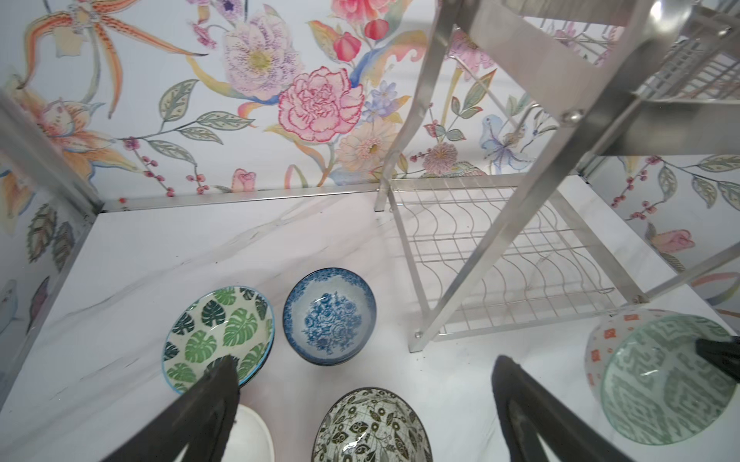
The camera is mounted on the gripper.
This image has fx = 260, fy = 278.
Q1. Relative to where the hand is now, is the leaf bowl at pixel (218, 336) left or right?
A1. left

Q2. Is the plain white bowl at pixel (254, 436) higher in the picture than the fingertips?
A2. nope

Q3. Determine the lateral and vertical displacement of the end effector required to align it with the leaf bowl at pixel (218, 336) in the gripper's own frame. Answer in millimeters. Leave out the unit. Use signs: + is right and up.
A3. -194, -187

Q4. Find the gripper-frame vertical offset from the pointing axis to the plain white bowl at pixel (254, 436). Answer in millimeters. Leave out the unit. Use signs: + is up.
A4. -242

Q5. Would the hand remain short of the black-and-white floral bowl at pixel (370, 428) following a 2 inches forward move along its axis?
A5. yep

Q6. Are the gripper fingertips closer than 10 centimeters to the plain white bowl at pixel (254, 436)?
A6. nope

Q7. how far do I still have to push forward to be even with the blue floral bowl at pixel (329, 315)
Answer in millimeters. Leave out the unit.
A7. 213

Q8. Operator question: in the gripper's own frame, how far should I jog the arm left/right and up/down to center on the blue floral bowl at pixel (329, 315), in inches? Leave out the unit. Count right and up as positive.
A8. -2.1, -7.4

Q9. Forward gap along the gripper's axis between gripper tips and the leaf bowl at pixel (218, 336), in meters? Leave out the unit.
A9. 0.180

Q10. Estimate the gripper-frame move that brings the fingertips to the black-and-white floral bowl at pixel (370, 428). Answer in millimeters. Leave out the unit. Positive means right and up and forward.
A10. 5, -241, 105

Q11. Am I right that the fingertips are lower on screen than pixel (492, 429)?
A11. nope

